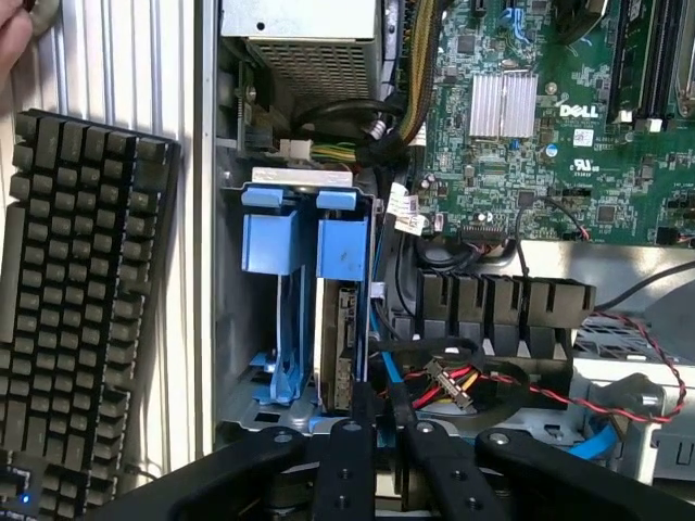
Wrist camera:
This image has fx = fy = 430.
What depth would a depth sensor at the camera report for the disk at (344,319), in cm? Digits only. -> 20.2
What depth would a depth sensor at the camera report for the empty blue carrier at (269,242), in cm? Digits only. -> 19.3
What depth would a depth sensor at the camera report for the slatted table at (121,65), in cm? Digits only. -> 34.7
What depth would a depth sensor at the camera report for the motherboard at (543,121), in cm? Digits only. -> 30.5
What depth would a depth sensor at the camera report for the cage at (285,359), in cm? Digits only. -> 23.3
What depth would a depth sensor at the camera report for the keyboard at (88,305), in cm? Digits only. -> 33.9
Not the pixel distance, the real one: how far is the empty blue carrier at (269,242) from the motherboard at (543,121), in cm? Digits only. -> 22.9
Which one is more in the foreground, the power supply at (310,45) or point (128,81)? -> power supply at (310,45)
